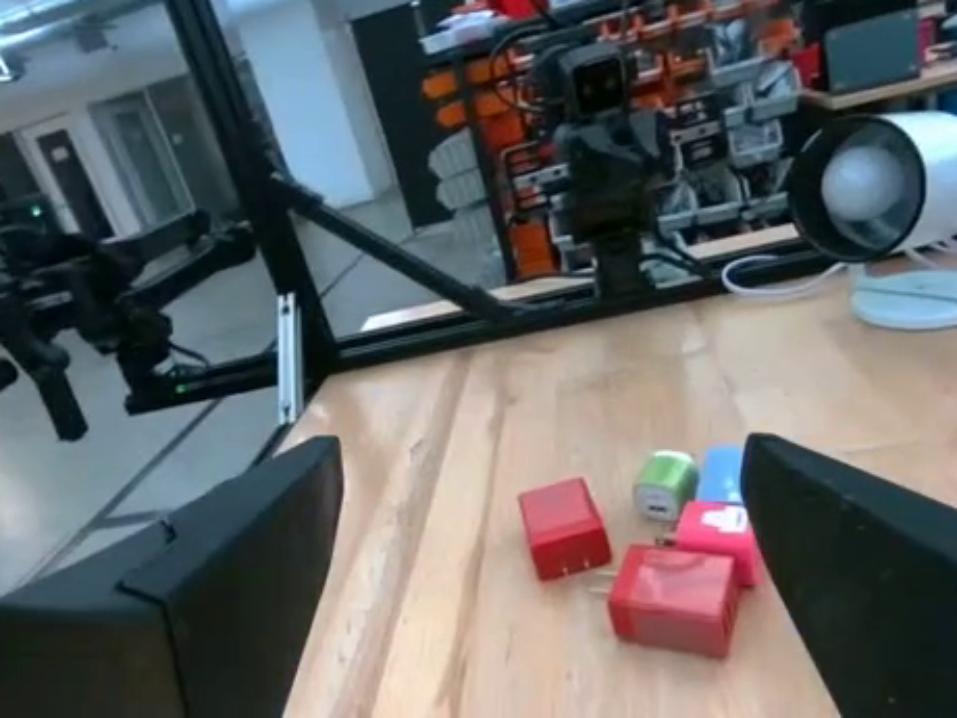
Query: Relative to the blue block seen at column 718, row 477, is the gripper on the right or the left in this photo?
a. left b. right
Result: a.
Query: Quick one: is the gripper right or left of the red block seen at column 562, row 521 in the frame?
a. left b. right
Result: a.
